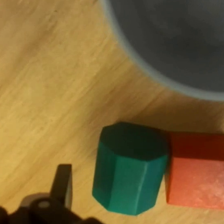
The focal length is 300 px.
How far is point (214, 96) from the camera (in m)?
0.102
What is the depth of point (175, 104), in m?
0.168
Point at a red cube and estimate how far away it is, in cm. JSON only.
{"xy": [200, 176], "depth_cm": 15.2}
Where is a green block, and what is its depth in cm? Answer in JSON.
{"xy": [131, 171], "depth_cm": 14.9}
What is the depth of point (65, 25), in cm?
15.7
